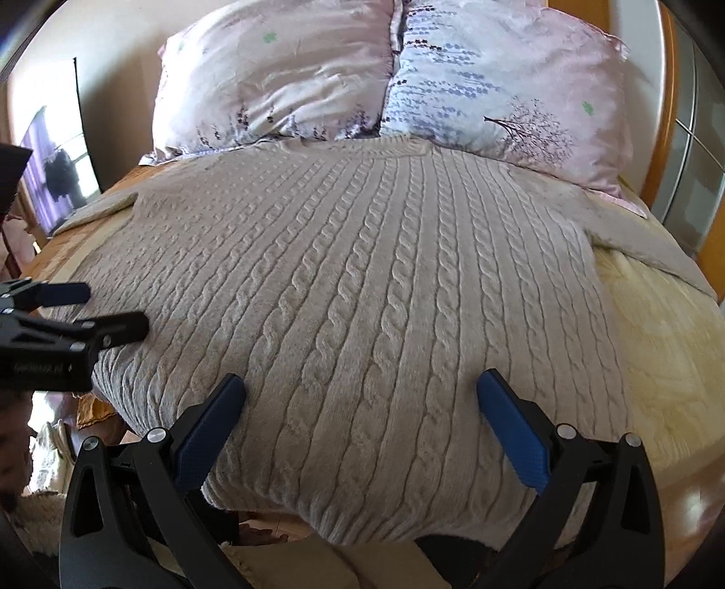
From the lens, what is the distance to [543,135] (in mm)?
281

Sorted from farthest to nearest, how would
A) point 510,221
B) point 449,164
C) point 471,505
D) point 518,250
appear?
point 449,164
point 510,221
point 518,250
point 471,505

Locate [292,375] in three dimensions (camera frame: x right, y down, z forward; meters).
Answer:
(-0.029, 0.033, 0.110)

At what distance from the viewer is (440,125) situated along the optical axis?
326 millimetres

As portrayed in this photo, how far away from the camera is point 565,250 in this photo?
6.68 inches

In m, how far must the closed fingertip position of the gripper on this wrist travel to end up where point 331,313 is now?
0.032

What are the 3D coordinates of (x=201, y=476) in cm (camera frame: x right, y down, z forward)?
(-4.9, 5.5, 6.1)

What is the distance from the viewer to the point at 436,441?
0.296 feet

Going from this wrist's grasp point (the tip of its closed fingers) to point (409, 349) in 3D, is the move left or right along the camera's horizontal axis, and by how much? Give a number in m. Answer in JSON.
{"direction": "right", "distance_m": 0.019}

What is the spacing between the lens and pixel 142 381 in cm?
10.5

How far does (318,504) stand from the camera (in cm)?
7.9

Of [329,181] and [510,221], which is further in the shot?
[329,181]

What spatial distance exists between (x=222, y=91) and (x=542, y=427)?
0.565 metres

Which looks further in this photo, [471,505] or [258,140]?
[258,140]

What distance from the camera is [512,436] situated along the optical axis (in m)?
0.072

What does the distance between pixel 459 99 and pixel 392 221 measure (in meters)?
0.267

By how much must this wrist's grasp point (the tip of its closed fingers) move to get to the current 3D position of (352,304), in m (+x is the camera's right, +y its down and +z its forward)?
(-0.006, -0.032, 0.010)

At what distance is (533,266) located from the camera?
0.160 metres

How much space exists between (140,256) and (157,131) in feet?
1.584

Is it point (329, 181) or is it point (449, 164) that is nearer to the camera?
point (329, 181)

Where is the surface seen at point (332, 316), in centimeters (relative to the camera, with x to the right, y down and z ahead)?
(-1.4, 1.1, 13.3)

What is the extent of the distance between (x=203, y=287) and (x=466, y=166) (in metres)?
0.310

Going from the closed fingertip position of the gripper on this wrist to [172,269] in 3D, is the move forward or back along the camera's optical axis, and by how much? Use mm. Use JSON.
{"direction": "forward", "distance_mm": 37}

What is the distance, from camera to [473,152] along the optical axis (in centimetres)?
34.4

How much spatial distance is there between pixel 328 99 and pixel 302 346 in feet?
1.313

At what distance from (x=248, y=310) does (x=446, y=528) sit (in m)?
0.134

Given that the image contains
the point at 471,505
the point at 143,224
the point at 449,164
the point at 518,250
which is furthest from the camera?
the point at 449,164
